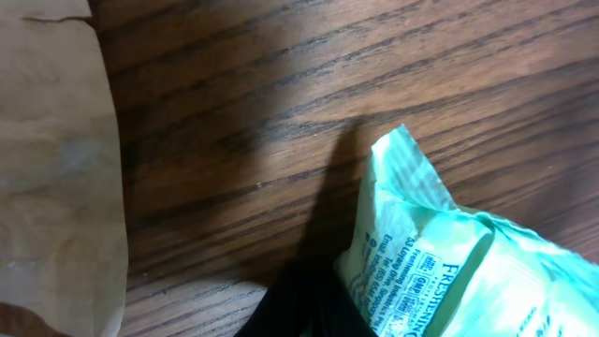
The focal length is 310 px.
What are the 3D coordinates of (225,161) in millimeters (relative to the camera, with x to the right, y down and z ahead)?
(-18, -2, 74)

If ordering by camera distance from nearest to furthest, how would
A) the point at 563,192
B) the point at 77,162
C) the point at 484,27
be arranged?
the point at 77,162 < the point at 484,27 < the point at 563,192

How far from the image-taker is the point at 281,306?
0.064m

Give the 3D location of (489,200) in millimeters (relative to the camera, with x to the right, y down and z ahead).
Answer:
(69, 11, 110)

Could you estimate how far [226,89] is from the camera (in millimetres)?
68

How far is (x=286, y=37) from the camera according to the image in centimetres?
6.7

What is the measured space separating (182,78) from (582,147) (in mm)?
139

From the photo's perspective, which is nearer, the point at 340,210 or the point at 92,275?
the point at 92,275

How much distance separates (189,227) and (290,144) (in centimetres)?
3.4

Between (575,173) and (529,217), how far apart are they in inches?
0.94

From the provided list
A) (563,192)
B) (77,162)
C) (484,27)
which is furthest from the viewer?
(563,192)

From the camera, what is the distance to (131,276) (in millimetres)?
80

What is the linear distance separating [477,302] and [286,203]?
59 mm

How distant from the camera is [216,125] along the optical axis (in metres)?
0.070

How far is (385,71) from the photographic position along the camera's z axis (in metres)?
0.077

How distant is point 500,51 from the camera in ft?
0.277

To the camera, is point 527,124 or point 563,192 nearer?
point 527,124

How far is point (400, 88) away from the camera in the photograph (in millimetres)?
80

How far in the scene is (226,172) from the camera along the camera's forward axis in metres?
0.076

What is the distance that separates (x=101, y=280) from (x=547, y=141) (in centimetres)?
14.2

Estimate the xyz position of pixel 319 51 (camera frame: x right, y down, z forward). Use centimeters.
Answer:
(0.4, -2.7, 7.0)

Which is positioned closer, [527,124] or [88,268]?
[88,268]

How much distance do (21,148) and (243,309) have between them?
0.236ft
